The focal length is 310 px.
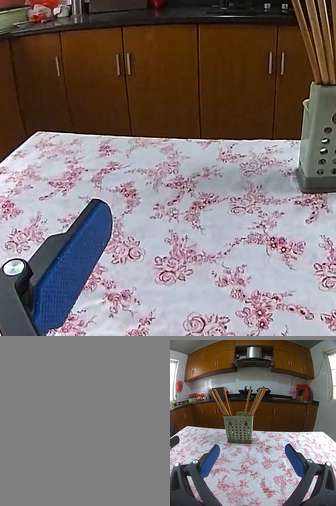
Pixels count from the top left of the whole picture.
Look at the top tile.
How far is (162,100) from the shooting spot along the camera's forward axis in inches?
60.63

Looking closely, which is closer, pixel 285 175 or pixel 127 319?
pixel 127 319

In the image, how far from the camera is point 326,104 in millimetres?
289

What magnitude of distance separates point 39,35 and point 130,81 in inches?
23.66

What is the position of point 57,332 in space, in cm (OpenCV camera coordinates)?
(-10.0, 14.0, 22.5)

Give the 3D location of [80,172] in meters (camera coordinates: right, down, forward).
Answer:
(-0.127, 0.011, 0.440)

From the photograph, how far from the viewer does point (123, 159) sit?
0.464 m

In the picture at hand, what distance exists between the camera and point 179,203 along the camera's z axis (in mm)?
370

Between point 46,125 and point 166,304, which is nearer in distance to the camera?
point 166,304

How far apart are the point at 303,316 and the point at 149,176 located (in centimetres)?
26.7

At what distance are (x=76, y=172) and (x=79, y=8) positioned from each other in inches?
71.09

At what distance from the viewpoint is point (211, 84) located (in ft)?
4.737

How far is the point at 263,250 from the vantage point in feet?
0.942

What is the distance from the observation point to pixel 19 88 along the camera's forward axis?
66.76 inches

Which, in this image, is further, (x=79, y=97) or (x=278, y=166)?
(x=79, y=97)

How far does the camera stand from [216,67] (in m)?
1.397

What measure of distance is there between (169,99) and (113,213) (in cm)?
123.5
